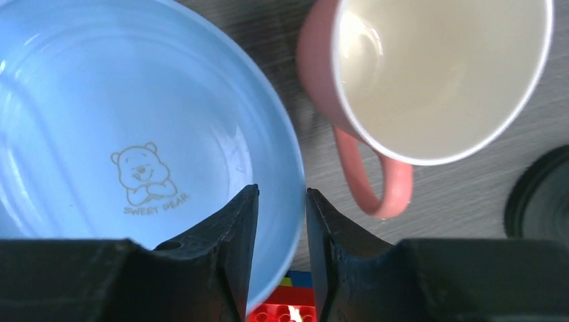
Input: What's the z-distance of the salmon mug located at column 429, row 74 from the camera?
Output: approximately 15.4 cm
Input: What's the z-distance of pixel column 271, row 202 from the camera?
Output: approximately 19.0 cm
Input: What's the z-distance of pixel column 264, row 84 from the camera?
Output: approximately 16.5 cm
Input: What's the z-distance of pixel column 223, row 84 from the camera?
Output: approximately 17.2 cm
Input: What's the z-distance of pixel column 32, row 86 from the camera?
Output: approximately 16.0 cm
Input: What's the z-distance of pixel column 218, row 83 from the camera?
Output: approximately 17.2 cm
